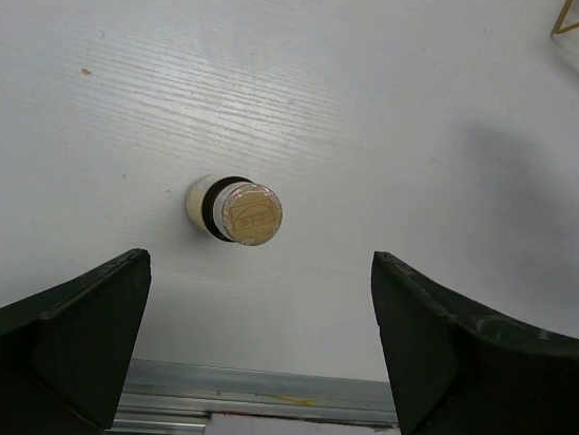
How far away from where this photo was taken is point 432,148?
383 mm

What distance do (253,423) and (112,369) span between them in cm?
26.7

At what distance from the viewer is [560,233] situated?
1.428ft

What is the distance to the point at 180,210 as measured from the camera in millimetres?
320

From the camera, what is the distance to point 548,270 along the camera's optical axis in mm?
434

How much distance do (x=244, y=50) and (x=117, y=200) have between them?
153 mm

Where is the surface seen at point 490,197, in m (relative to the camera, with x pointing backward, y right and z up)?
(-0.406, 0.195, 0.019)

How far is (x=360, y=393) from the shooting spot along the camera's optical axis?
0.379 m

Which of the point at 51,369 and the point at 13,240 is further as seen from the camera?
the point at 13,240

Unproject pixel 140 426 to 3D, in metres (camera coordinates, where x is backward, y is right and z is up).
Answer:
(-0.324, -0.118, -0.166)

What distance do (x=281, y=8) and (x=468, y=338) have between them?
0.322 meters

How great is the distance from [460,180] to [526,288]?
0.454 feet

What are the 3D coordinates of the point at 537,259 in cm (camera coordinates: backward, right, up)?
(-42.9, 25.2, -4.2)

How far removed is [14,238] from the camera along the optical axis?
287 millimetres

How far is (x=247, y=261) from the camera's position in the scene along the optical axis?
0.339 m

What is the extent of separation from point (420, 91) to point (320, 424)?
1.014ft

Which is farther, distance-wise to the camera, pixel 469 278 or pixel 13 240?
pixel 469 278

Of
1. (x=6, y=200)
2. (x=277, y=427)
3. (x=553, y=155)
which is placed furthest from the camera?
(x=553, y=155)

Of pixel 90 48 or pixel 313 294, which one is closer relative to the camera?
pixel 90 48

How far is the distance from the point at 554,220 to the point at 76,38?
46.8 centimetres

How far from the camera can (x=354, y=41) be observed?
1.159 ft

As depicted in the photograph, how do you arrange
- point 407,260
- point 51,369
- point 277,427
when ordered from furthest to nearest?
point 407,260
point 277,427
point 51,369

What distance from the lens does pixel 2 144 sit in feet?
0.920
